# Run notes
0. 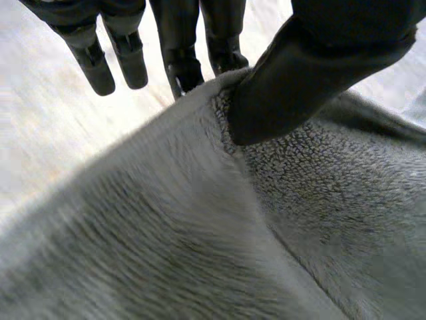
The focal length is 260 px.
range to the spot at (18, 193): 49.6 centimetres
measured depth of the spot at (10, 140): 51.8 centimetres
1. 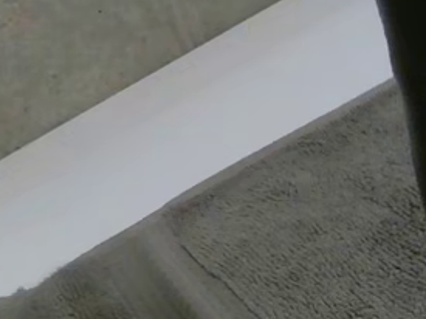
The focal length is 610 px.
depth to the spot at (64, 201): 46.2 centimetres
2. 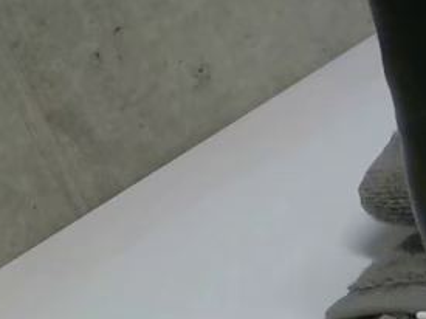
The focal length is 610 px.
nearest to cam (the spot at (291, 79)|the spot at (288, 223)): the spot at (288, 223)
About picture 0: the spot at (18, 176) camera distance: 50.5 centimetres
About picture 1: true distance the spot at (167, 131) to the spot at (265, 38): 18.5 centimetres
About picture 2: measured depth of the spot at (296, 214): 47.7 centimetres
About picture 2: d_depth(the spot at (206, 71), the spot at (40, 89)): 11.0 centimetres
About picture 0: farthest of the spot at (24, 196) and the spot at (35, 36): the spot at (35, 36)
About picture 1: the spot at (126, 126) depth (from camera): 56.5 centimetres
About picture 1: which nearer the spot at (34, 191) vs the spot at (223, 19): the spot at (34, 191)
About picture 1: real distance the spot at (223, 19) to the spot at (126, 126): 22.5 centimetres
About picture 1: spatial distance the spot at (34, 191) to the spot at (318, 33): 29.7 centimetres
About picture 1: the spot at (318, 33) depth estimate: 58.5 centimetres
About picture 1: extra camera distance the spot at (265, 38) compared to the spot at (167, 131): 12.7 centimetres
